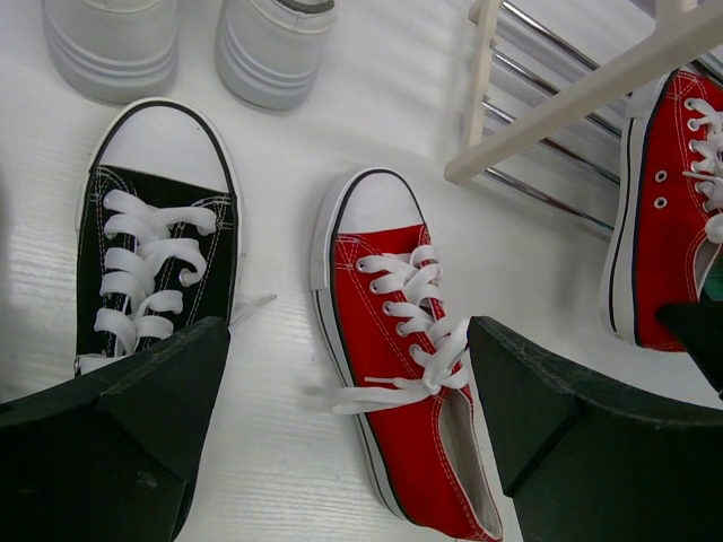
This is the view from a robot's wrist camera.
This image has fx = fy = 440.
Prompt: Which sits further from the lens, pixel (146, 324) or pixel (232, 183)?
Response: pixel (232, 183)

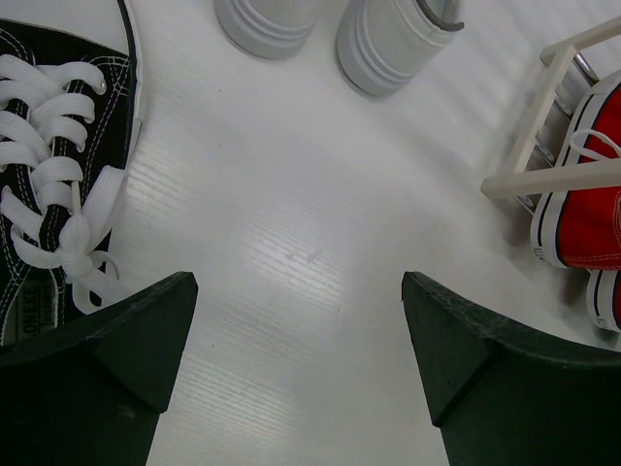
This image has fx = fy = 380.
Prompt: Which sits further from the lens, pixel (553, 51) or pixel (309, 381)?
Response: pixel (553, 51)

